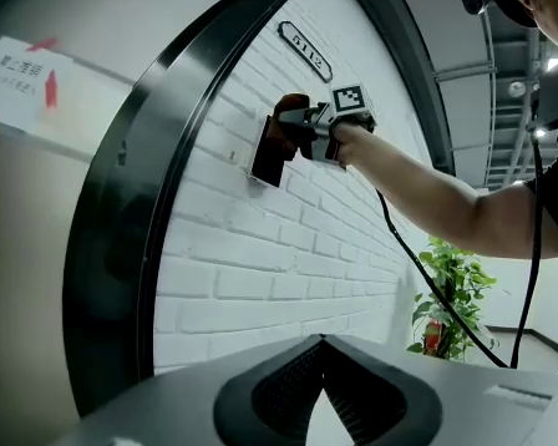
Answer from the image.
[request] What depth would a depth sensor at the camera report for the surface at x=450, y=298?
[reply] 0.909 m.
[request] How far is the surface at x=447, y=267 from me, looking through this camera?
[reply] 0.997 m.
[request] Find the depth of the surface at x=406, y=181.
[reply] 0.257 m.
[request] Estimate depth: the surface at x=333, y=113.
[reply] 0.304 m.
